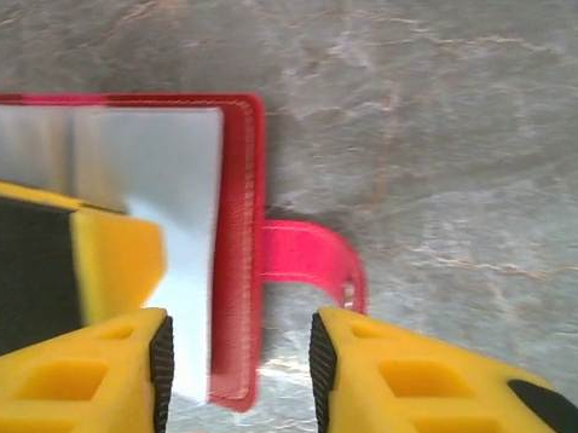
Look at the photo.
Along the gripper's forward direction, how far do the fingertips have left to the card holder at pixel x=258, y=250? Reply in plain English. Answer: 2.4 inches along the approach axis.
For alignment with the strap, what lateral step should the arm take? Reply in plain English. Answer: My estimate is 0.8 inches right.
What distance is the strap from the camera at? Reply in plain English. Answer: The strap sits about 6.3 inches away.
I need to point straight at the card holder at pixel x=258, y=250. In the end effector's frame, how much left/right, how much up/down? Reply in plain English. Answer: Go 0.2 inches right and 1.1 inches down.
